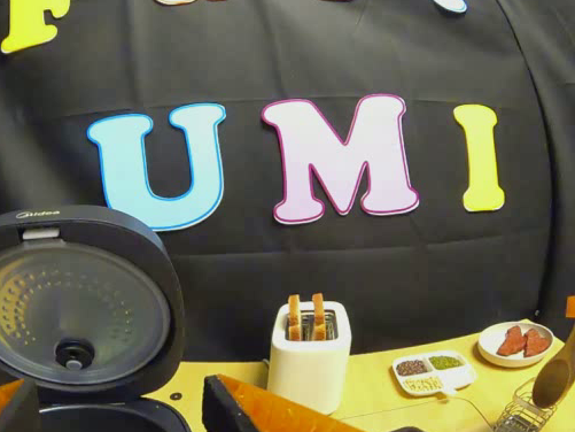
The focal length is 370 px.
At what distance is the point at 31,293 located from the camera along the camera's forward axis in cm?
28.5

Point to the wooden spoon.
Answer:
[564, 357]

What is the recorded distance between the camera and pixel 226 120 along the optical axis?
833 millimetres

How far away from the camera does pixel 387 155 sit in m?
0.880

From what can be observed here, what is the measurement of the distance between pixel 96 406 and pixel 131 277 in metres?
0.199

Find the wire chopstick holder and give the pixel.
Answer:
(521, 421)

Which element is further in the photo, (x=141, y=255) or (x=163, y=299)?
(x=163, y=299)

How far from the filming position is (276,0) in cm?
83.2

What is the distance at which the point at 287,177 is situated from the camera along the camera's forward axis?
85.1cm

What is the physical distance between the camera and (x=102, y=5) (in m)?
0.781

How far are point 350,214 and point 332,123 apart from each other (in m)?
0.239

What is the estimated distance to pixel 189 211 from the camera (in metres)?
0.828

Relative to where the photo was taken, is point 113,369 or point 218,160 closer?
point 113,369

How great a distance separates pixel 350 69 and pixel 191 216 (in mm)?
580

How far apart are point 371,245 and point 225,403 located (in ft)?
2.653

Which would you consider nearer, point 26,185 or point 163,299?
point 163,299

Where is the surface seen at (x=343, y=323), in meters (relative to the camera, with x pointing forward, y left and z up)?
(0.604, -0.110, -0.198)

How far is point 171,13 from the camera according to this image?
31.95 inches

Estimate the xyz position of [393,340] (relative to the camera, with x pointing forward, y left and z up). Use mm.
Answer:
(925, -320, -360)
